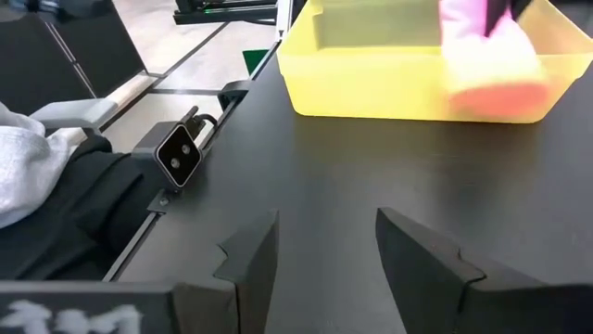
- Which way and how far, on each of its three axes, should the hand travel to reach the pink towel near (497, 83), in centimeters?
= 14.9 to the right; 3.5 up; 15.4 forward
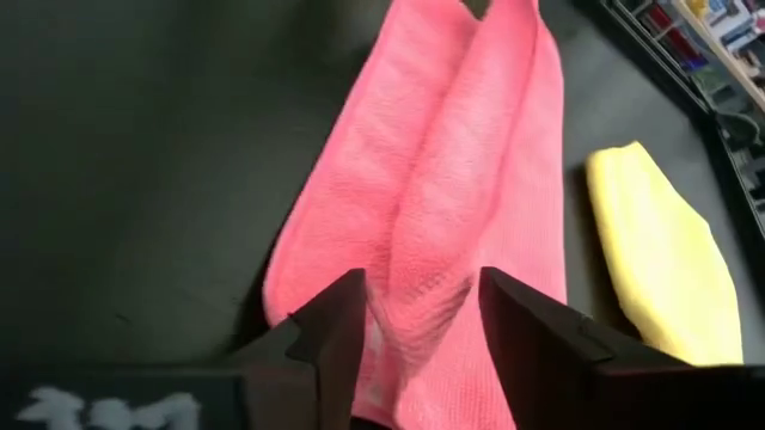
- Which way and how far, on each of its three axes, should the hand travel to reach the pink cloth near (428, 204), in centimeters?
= 0.7 to the right; 0.7 up; 4.8 forward
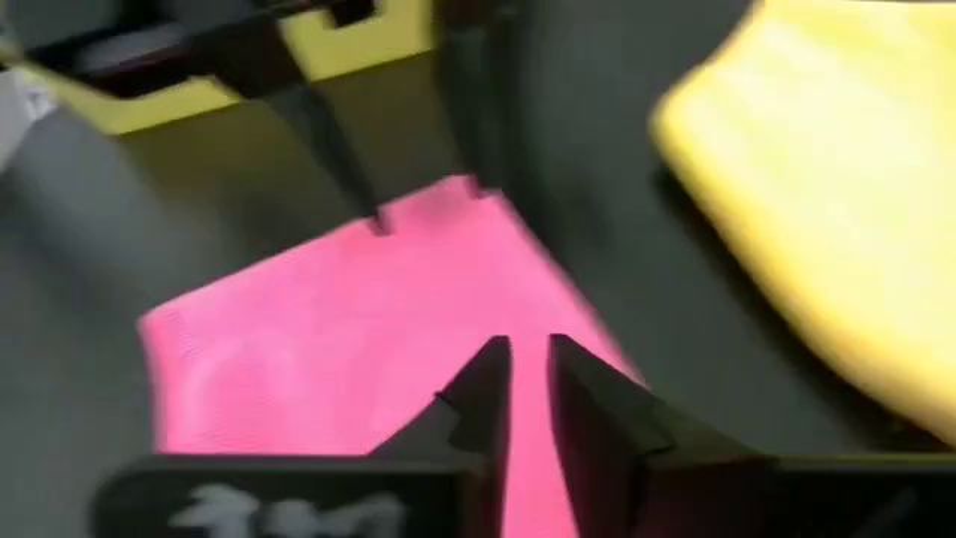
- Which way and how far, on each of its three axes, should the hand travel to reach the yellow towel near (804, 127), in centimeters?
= 10.8 to the right; 4.3 up; 8.8 forward
